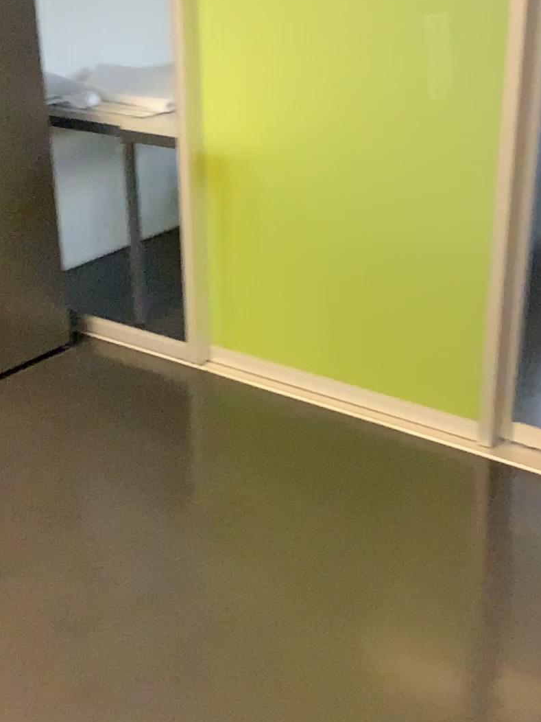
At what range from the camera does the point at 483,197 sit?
8.98 ft

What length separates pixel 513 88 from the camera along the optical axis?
262 cm

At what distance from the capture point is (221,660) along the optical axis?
2.23 meters

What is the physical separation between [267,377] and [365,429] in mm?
416

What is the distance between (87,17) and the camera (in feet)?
14.3

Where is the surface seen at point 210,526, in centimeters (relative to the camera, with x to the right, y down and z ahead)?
(-15, 41, 269)

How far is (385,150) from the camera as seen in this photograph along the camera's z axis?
9.50 feet

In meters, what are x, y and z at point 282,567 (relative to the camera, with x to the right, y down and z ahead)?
(0.03, 0.47, 2.52)

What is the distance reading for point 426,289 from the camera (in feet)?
9.75

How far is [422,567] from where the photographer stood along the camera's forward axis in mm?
2517

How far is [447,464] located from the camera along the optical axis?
2.95 meters

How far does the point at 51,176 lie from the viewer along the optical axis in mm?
3637

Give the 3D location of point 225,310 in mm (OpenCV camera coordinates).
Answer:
(-139, -159, 3425)

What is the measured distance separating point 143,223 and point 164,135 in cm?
38
